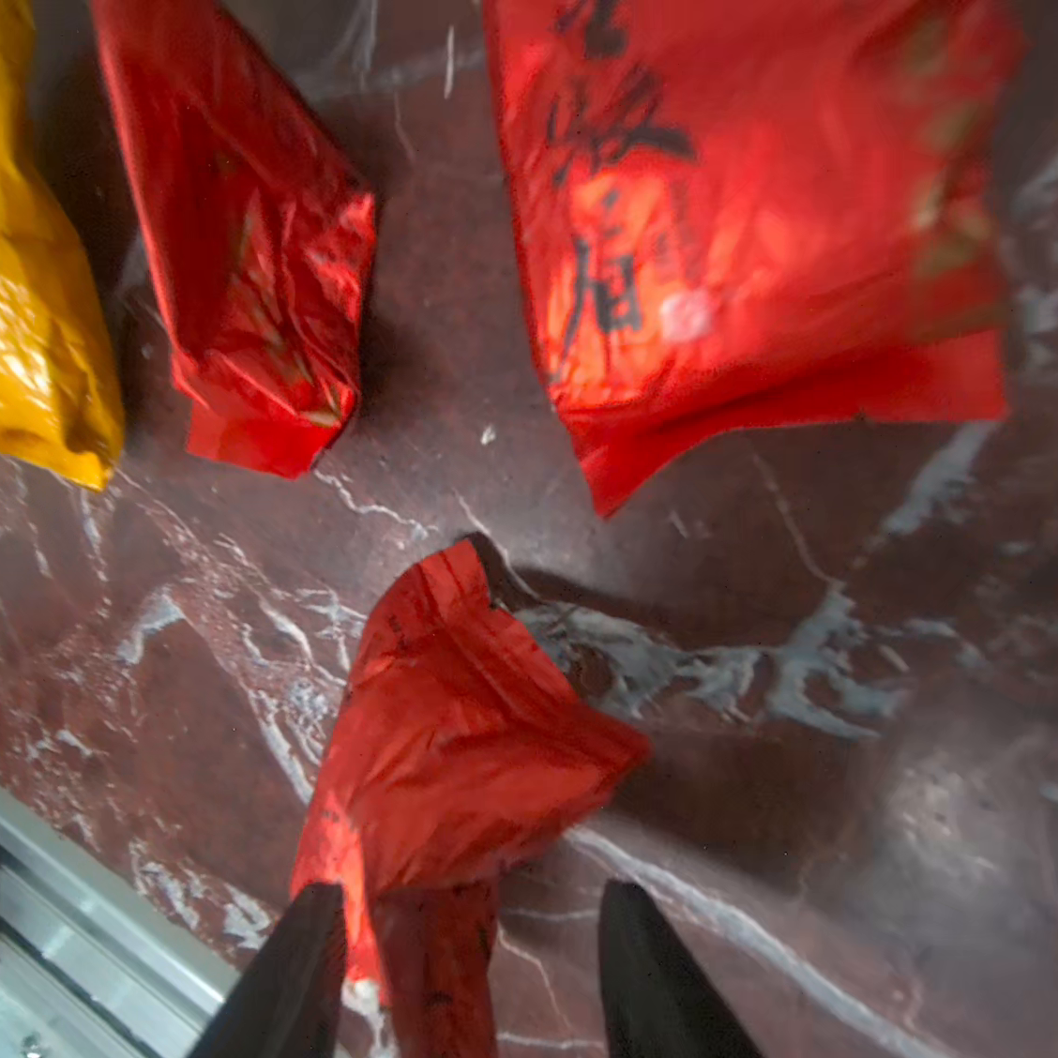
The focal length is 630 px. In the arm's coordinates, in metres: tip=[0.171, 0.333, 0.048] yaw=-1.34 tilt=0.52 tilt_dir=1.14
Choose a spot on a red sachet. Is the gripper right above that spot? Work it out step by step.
Red sachet: at (460, 740)
Going straight down, the gripper lands at: (549, 791)
Error right in the picture ≈ -0.002 m
Error up in the picture ≈ 0.025 m
Picture right, in the arm's axes = (cos(yaw), sin(yaw)) = (cos(-1.34), sin(-1.34)) = (0.229, -0.973)
Picture up, in the arm's axes = (-sin(yaw), cos(yaw)) = (0.973, 0.229)
Move = error right * picture right + error up * picture up = -0.002 * (0.229, -0.973) + 0.025 * (0.973, 0.229) = (0.024, 0.008) m
Goal = tip + move = (0.171, 0.333) + (0.024, 0.008) = (0.195, 0.341) m
Distance to move = sqrt(0.024^2 + 0.008^2) = 0.025 m
Lined up (within 0.02 m)? 0.025 >= 0.02, so no
